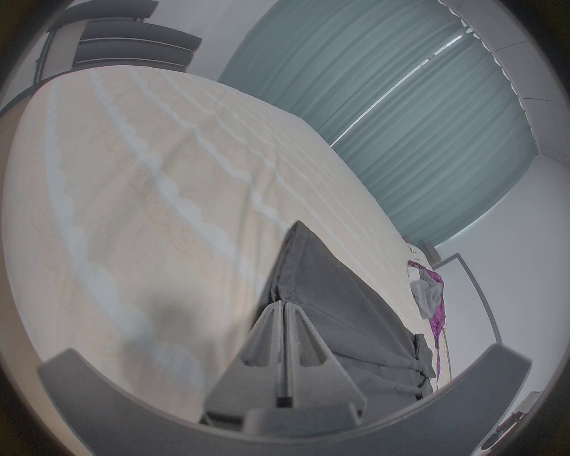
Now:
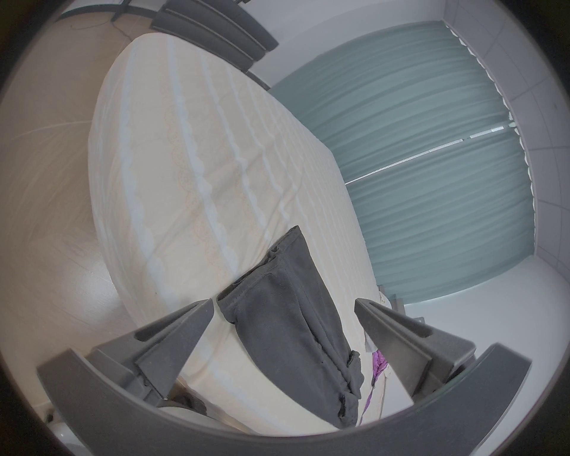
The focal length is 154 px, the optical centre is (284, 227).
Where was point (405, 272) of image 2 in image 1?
[424, 213]
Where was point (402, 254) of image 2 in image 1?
[415, 196]
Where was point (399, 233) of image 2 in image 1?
[404, 176]
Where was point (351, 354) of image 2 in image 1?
[415, 339]
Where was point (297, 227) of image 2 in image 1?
[298, 224]
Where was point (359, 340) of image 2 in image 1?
[415, 315]
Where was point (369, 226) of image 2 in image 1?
[371, 180]
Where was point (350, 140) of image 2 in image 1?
[316, 100]
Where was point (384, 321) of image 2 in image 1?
on the gripper
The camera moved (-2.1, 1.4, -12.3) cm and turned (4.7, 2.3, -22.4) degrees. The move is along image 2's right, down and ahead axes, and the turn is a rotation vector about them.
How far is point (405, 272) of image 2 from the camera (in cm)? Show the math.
In image 1: (424, 213)
Lens distortion: too large to triangulate
Estimated depth ≈ 148.6 cm
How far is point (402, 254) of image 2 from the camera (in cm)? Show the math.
In image 1: (415, 196)
Lens distortion: too large to triangulate
Estimated depth ≈ 146.6 cm
